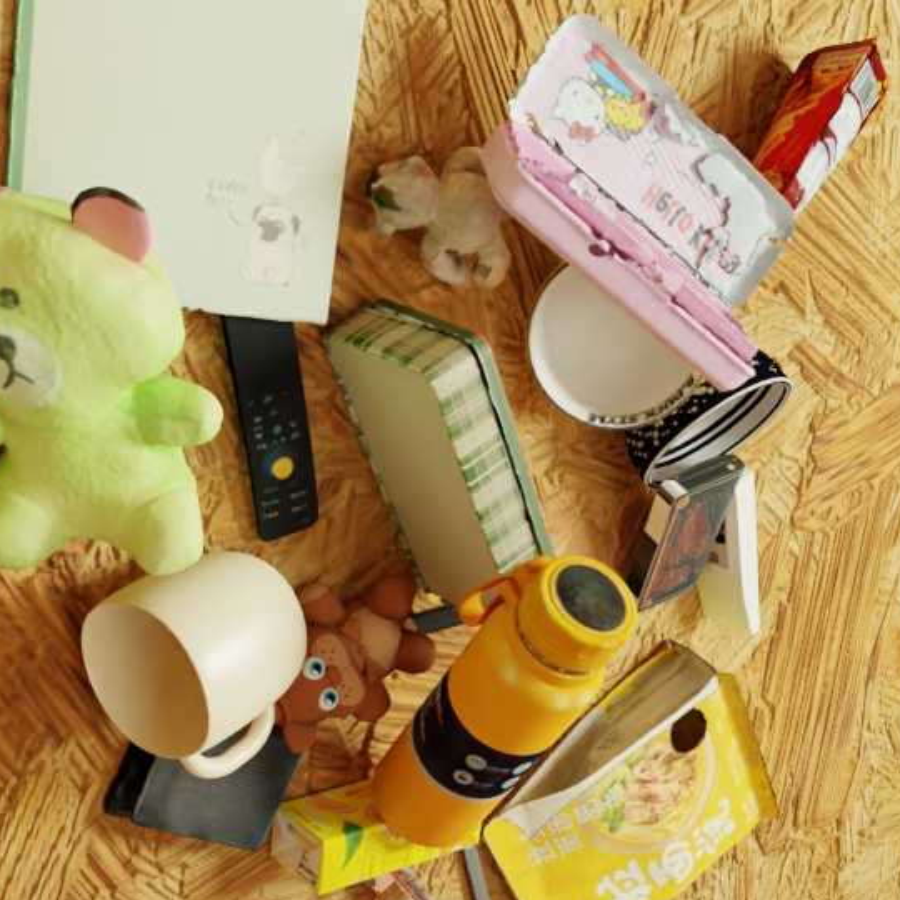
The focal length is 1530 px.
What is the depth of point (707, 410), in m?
1.022
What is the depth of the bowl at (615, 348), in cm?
98.1
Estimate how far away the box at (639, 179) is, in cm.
87.9
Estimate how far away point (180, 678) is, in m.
0.795
